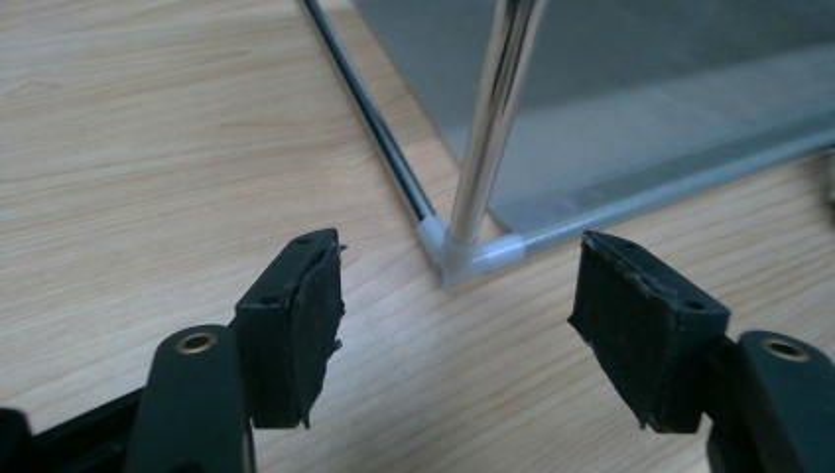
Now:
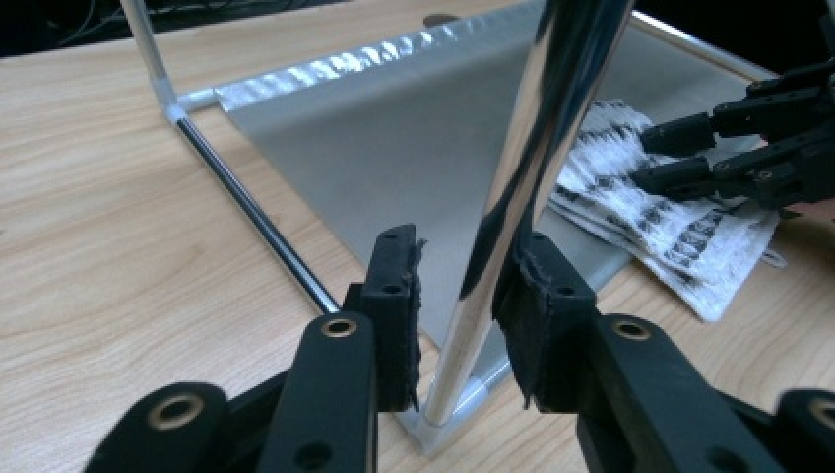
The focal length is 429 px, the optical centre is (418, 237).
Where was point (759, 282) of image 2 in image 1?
out of view
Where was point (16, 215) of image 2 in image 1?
[256, 41]
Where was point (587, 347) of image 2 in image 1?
on the gripper
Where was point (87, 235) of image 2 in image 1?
[313, 63]
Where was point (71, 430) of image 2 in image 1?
[320, 200]
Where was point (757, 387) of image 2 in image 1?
out of view
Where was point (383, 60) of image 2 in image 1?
out of view
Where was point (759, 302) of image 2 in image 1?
out of view
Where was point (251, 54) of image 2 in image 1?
out of view
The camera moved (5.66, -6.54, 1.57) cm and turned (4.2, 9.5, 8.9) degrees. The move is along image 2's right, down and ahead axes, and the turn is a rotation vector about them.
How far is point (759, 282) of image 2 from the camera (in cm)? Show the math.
Match in image 1: out of view, so can't triangulate
Estimated depth ≈ 24.8 cm
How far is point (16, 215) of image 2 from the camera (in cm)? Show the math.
Match in image 1: (256, 41)
Lens distortion: small
Corrected for the turn = (256, 41) rotated by (-4.2, -9.5, -8.9) degrees = (146, 97)
Parallax in x = 146 - 16 = 130 px
Pixels from centre = 146 - 418 = -272 px
Depth = (focal length · move right - pixels from centre · move ahead) / parallax = (429 · 5.66 - (-272) · 1.57) / 130 = (2428.14 - (-427.04)) / 130 = 2855.18 / 130 = 22.0 cm
